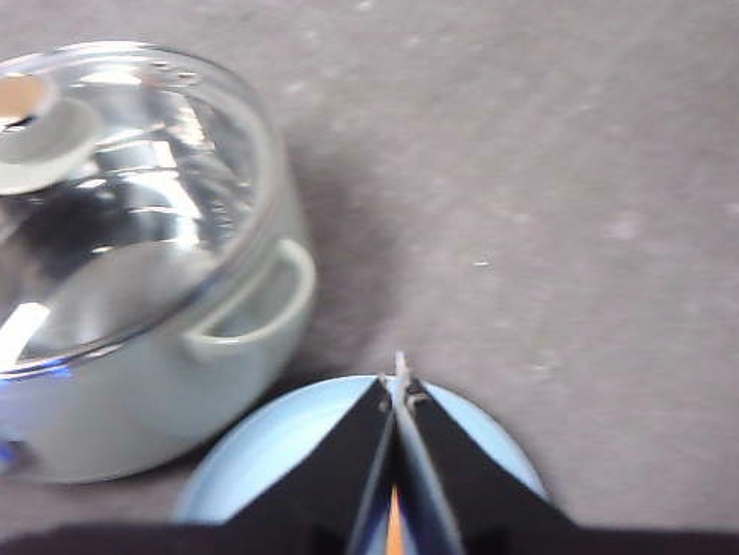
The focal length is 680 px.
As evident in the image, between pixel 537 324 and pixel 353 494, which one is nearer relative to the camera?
pixel 353 494

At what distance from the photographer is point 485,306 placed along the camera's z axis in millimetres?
468

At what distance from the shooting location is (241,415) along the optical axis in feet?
1.405

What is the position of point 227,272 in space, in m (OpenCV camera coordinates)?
(-0.067, -0.002, 0.324)

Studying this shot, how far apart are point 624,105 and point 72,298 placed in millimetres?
461

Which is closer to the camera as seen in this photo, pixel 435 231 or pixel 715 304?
pixel 715 304

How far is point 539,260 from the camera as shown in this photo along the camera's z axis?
488 mm

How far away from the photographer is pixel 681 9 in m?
0.656

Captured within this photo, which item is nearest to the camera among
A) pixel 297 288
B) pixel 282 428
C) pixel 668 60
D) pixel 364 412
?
pixel 364 412

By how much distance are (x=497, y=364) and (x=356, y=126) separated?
0.833ft

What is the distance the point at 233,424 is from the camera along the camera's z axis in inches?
16.70

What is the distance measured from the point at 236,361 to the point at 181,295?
0.158ft

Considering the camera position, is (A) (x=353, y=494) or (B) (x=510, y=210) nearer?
(A) (x=353, y=494)

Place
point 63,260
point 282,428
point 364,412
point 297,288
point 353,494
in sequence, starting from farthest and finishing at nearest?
point 63,260 → point 282,428 → point 297,288 → point 364,412 → point 353,494

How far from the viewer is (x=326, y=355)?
1.491 feet

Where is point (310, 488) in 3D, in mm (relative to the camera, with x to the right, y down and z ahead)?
(-7, 27, 87)

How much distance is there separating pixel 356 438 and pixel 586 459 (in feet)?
1.102

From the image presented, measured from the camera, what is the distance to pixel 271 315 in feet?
1.151

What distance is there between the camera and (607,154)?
546 millimetres

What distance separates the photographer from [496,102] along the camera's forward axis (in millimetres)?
593

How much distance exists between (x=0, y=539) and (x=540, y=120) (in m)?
0.484

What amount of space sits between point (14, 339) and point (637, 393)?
0.362 meters

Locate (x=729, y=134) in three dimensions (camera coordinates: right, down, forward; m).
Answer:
(0.293, -0.117, 0.548)
